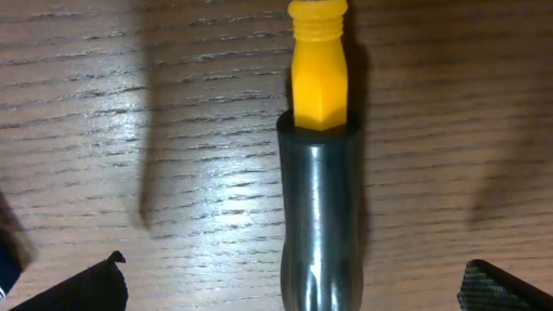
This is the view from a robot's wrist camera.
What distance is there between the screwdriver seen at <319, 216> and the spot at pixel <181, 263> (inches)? Estimated: 2.3 in.
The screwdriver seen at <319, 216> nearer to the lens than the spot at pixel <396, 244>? Yes.
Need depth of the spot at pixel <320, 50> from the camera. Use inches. Close to 2.5 in.
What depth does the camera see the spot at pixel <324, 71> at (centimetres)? The depth is 6.6 cm.
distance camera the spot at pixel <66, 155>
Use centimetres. Roughly 9.4 cm.
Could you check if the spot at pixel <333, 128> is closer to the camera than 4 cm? No.
